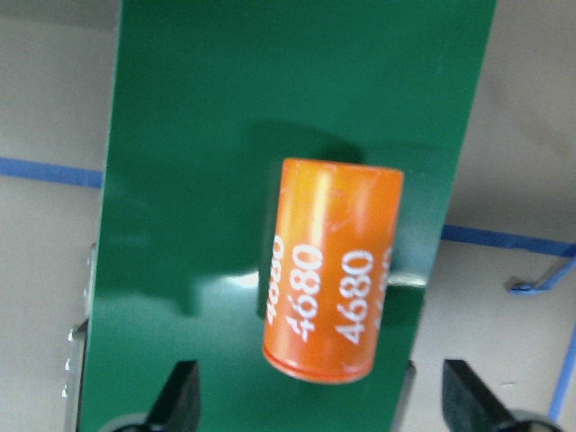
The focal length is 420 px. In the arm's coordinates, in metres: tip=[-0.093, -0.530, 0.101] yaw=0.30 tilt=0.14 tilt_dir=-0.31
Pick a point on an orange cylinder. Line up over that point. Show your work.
Orange cylinder: pixel (337, 218)
Where the gripper would land: (322, 367)
Gap right in the image ≈ 0.004 m
Gap up in the image ≈ 0.060 m
Image right, in the arm's axes = (cos(yaw), sin(yaw)) = (cos(0.30), sin(0.30)) = (0.955, 0.296)
Image up, in the arm's axes = (-sin(yaw), cos(yaw)) = (-0.296, 0.955)
Move = gap right × image right + gap up × image up = 0.004 × (0.955, 0.296) + 0.060 × (-0.296, 0.955) = (-0.014, 0.058) m
Target = tip + move = (-0.093, -0.530) + (-0.014, 0.058) = (-0.107, -0.472) m
Distance to move = √((-0.014)² + 0.058²) = 0.060 m
Lined up before the move (within 0.02 m)? 0.060 ≥ 0.02, so no
